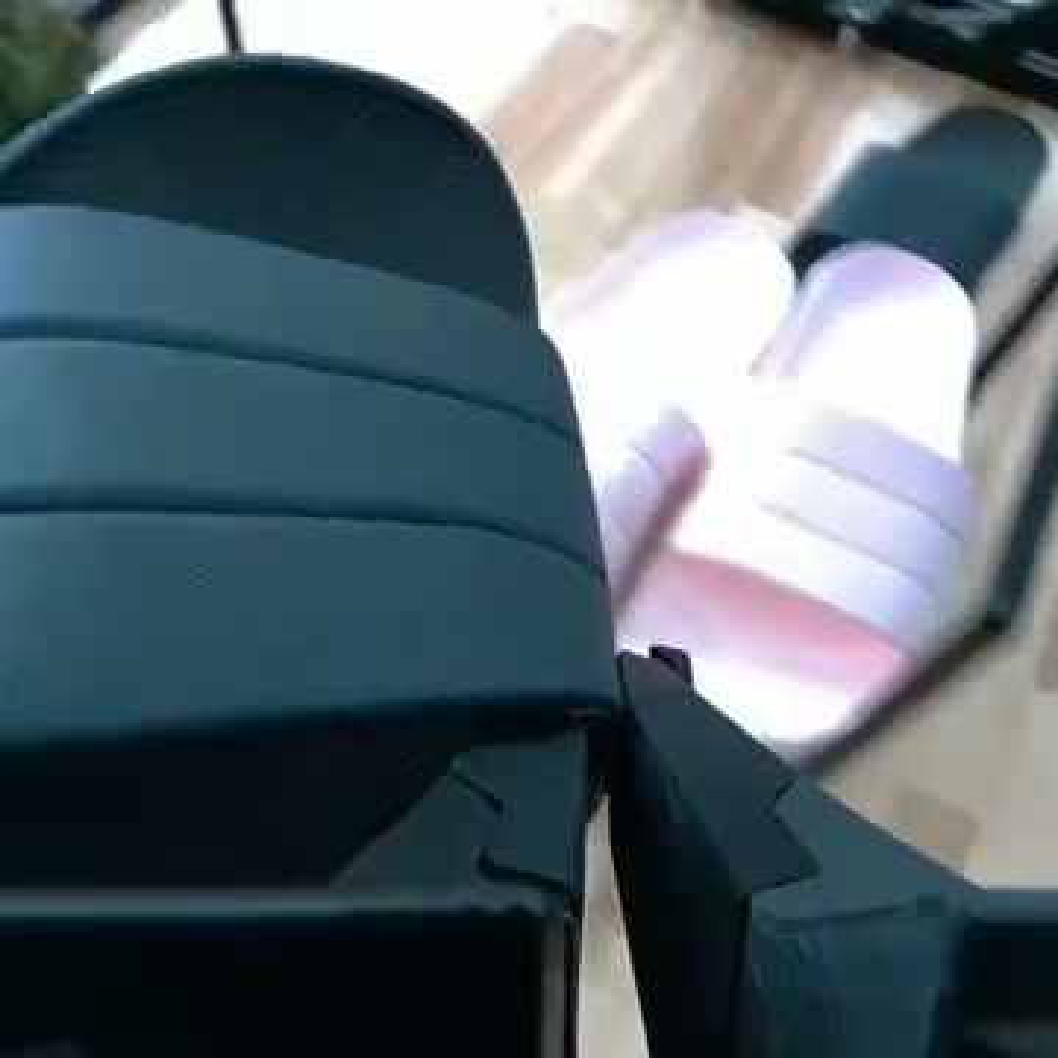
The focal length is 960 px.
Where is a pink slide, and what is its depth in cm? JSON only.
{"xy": [794, 589], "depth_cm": 32.2}
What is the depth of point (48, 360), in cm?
9.1
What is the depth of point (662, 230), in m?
0.419
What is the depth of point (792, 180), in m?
0.577
